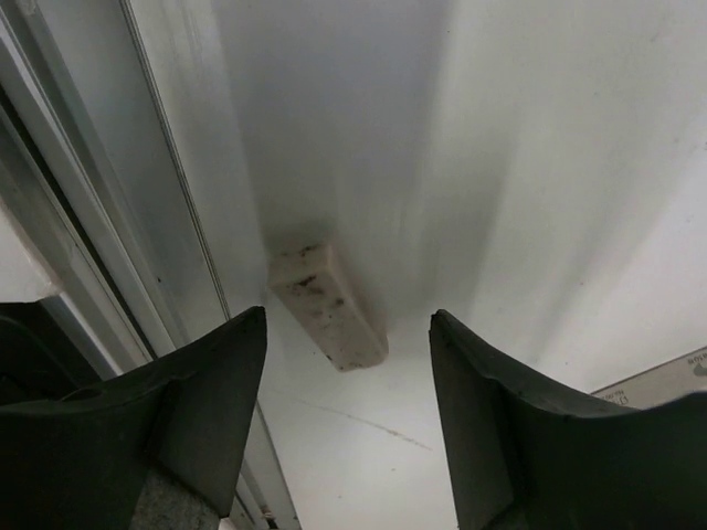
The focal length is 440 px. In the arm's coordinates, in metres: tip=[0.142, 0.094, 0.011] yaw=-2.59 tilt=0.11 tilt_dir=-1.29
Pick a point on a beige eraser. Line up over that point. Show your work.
Beige eraser: pixel (328, 306)
Spot straight below the gripper: (346, 317)
Error right in the image ≈ -0.005 m
Error up in the image ≈ 0.013 m
Image right, in the arm's axes = (cos(yaw), sin(yaw)) = (cos(-2.59), sin(-2.59)) = (-0.852, -0.524)
Image up, in the arm's axes = (-sin(yaw), cos(yaw)) = (0.524, -0.852)
Move = error right * image right + error up * image up = -0.005 * (-0.852, -0.524) + 0.013 * (0.524, -0.852) = (0.011, -0.008) m
New position = tip + move = (0.142, 0.094) + (0.011, -0.008) = (0.153, 0.086) m
Distance to move = sqrt(0.011^2 + (-0.008)^2) = 0.014 m
Lined up to begin with (within 0.02 m)? 0.014 < 0.02, so yes
